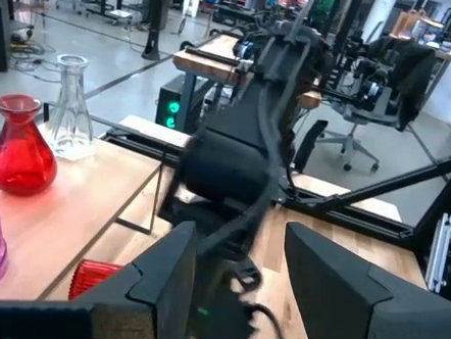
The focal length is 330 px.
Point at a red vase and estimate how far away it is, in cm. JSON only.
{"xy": [21, 160], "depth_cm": 35.5}
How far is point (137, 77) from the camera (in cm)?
380.2
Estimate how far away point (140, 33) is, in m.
5.261
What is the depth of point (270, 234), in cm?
65.1
